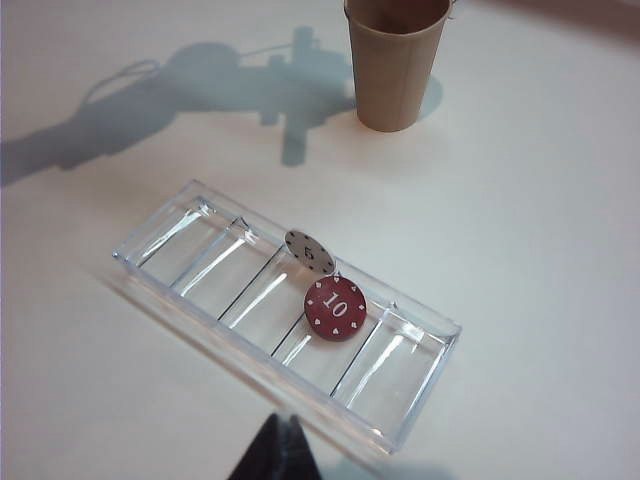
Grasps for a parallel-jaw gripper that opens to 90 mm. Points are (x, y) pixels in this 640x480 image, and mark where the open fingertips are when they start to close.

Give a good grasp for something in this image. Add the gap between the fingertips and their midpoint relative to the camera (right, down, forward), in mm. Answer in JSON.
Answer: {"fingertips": [[287, 315], [382, 311]], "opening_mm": 59, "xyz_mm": [6, 46, 282]}

